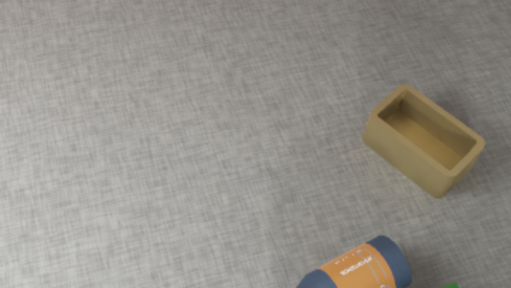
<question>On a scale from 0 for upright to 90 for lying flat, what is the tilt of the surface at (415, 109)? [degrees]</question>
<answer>0</answer>
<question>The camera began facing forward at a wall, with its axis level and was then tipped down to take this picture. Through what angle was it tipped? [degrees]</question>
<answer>57</answer>
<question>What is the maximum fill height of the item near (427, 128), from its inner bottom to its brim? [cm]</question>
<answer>3</answer>
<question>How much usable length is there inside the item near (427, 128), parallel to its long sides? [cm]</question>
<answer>7</answer>
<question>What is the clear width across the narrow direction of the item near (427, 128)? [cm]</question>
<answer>4</answer>
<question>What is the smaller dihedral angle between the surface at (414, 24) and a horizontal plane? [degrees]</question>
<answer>0</answer>
